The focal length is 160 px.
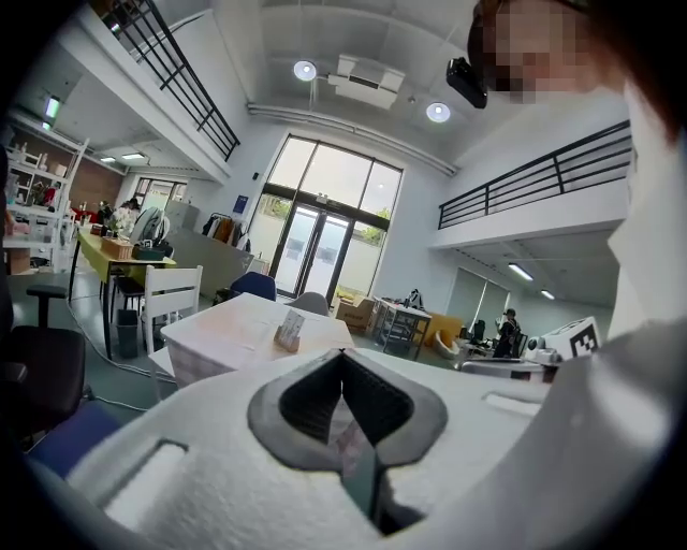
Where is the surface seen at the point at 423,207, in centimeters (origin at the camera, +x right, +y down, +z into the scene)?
(227.3, -176.8, 413.7)

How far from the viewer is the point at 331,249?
418.8cm

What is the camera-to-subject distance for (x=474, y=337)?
4.433 metres

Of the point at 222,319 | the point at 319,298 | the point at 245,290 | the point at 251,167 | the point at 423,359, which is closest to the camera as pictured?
the point at 222,319

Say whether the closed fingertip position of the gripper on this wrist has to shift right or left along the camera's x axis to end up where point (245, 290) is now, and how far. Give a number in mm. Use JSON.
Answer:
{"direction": "left", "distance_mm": 891}

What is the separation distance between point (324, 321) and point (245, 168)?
4665mm

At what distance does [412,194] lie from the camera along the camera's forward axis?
4.096 m

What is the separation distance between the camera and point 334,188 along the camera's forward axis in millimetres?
4150

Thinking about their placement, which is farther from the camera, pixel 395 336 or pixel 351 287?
pixel 351 287

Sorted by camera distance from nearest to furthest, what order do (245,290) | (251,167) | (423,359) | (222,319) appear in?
(222,319)
(245,290)
(423,359)
(251,167)

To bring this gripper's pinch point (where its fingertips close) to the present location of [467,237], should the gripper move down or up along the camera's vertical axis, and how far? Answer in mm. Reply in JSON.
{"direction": "up", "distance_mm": 736}

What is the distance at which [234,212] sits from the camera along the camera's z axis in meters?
3.501

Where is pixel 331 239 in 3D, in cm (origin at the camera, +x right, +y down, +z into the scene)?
(-30.2, -82.4, 417.9)

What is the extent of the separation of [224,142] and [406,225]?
5.296 metres

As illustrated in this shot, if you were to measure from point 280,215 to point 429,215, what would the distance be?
410.6cm

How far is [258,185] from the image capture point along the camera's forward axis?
358.3 cm

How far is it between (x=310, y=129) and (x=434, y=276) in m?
5.467

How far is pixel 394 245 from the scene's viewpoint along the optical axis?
4.071 m

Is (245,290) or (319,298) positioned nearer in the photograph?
(245,290)

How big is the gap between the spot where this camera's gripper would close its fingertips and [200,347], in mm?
520

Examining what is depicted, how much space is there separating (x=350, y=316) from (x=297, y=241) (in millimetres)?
2301

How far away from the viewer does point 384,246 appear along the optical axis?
408.4 cm

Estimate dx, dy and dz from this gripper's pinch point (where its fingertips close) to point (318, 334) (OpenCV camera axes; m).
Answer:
(-0.129, 0.265, 0.658)

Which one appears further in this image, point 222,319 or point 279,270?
point 279,270

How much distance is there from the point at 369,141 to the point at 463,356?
665.4 centimetres

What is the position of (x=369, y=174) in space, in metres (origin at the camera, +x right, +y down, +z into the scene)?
(0.771, -2.741, 4.208)

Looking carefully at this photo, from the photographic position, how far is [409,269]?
4.137m
